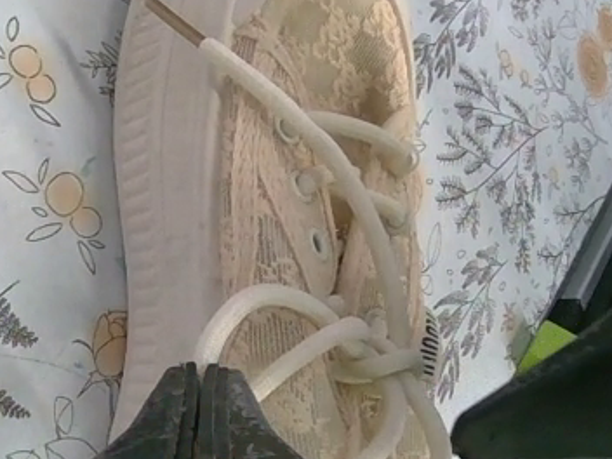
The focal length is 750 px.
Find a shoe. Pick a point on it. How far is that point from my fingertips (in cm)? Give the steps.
Where the fingertips would meet: at (208, 385), depth ≈ 14.9 cm
Shoe: at (263, 105), depth ≈ 18.4 cm
Ahead = object depth - fingertip depth = 18.4 - 14.9 = 3.5 cm
Right of the fingertips ≈ 1.3 cm
Down from the fingertips ≈ -6.4 cm
Distance = sqrt(ahead^2 + right^2 + down^2) = sqrt(3.5^2 + 1.3^2 + (-6.4)^2) = 7.4 cm
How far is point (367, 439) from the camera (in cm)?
17.5
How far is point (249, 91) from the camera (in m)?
0.181
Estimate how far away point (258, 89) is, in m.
0.180
